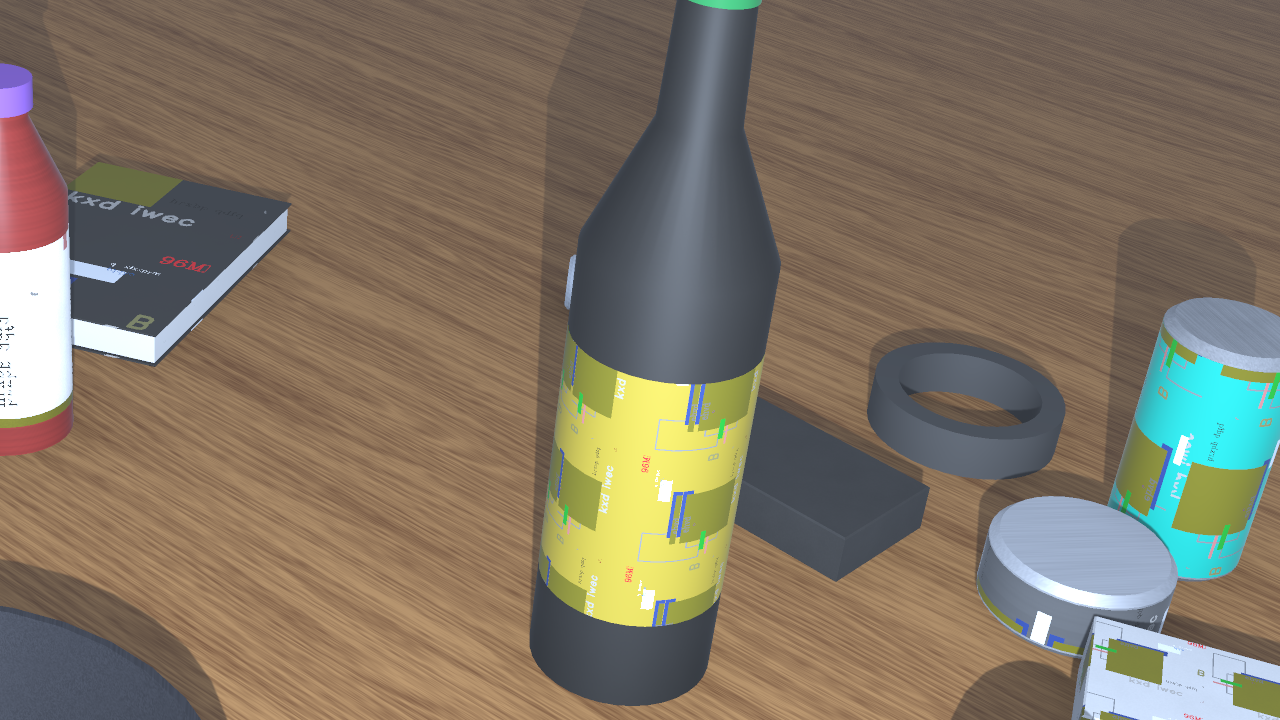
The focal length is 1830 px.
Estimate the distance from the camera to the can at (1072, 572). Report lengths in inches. Somewhere near 31.5 in.
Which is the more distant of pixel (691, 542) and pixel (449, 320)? Pixel (449, 320), by depth.
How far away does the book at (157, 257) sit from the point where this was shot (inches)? Roughly 38.8 in from the viewpoint.
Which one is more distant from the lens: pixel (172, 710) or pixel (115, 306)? Pixel (115, 306) is farther.
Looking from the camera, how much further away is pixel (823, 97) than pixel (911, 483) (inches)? About 20.7 in.
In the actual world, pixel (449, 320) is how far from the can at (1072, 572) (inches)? Just about 14.8 in.
